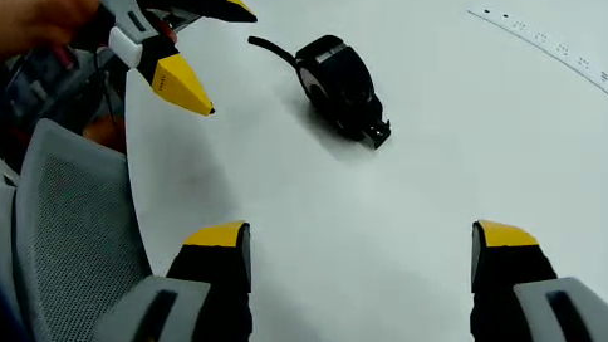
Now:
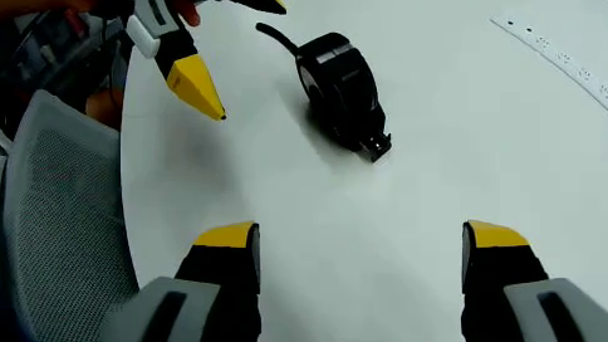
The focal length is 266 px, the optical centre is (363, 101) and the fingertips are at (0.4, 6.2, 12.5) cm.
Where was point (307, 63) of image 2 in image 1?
[306, 64]
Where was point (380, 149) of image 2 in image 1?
[381, 136]
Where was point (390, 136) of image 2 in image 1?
[388, 123]
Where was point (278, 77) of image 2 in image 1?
[278, 82]
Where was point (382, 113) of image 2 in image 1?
[379, 103]
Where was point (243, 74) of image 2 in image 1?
[242, 85]
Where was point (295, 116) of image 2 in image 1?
[297, 116]
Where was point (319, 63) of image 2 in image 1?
[319, 63]
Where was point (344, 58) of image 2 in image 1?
[341, 56]
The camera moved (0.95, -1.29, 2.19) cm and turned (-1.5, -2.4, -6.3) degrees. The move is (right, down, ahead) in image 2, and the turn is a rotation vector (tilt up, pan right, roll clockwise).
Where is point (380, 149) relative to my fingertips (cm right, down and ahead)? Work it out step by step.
Same point in image 1: (381, 136)
Lens distortion: small
Without the rotation = (381, 136) rotated by (1.5, 2.4, 6.3) degrees = (389, 131)
Parallax in y = 131 - 149 = -18 px
Pixels from centre = 131 - 101 = 30 px
Depth = (focal length * move down - pixels from centre * move ahead) / parallax = (266 * (-1.29) - 30 * 2.19) / (-18) = (-343.14 - 65.7) / (-18) = -408.84 / (-18) = 22.7 cm
Right of the camera = (x - centre x) * depth / focal length = (380 - 363) * 22.7 / 266 = 1.5 cm
Down from the camera = (y - centre y) * depth / focal length = (149 - 101) * 22.7 / 266 = 4.1 cm
Offset = (right, down, depth) - fingertips = (1.5, 4.1, 22.7) - (0.4, 6.2, 12.5) = (1.1, -2.1, 10.2) cm
Would the fingertips close on that exact spot? no
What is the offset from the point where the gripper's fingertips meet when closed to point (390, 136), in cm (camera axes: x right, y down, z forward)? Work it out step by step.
Same point in image 1: (388, 123)
Lens distortion: small
Without the rotation = (388, 123) rotated by (1.5, 2.4, 6.3) degrees = (397, 119)
Parallax in y = 119 - 136 = -17 px
Pixels from centre = 119 - 101 = 18 px
Depth = (focal length * move down - pixels from centre * move ahead) / parallax = (266 * (-1.29) - 18 * 2.19) / (-17) = (-343.14 - 39.42) / (-17) = -382.56 / (-17) = 22.5 cm
Right of the camera = (x - centre x) * depth / focal length = (390 - 363) * 22.5 / 266 = 2.3 cm
Down from the camera = (y - centre y) * depth / focal length = (136 - 101) * 22.5 / 266 = 3.0 cm
Offset = (right, down, depth) - fingertips = (2.3, 3.0, 22.5) - (0.4, 6.2, 12.5) = (1.9, -3.2, 10.0) cm
Would the fingertips close on that exact spot? no
